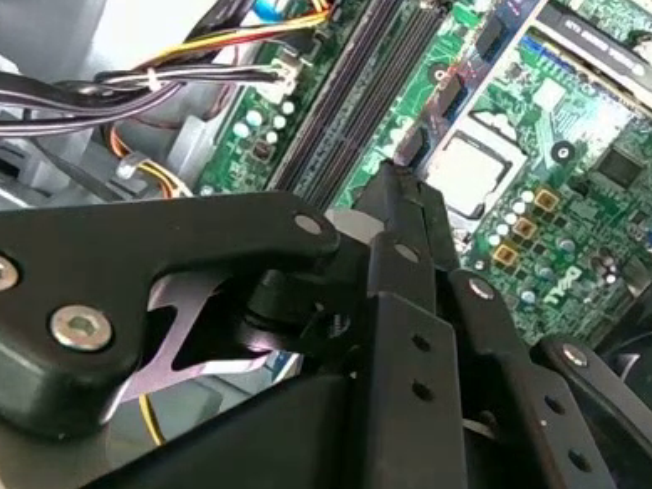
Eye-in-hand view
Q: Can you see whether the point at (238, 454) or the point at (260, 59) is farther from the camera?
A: From the camera's viewpoint, the farther of the point at (238, 454) and the point at (260, 59) is the point at (260, 59).
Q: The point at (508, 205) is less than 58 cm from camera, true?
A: yes
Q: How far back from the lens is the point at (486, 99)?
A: The distance between the lens and the point at (486, 99) is 33.0 cm.
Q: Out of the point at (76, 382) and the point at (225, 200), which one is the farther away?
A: As for the point at (76, 382) and the point at (225, 200), the farther away is the point at (225, 200).
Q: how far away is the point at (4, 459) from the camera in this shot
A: The picture puts the point at (4, 459) at a depth of 6.8 cm.
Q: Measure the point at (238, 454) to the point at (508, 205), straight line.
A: A string stretched from the point at (238, 454) to the point at (508, 205) would measure 30.1 cm.
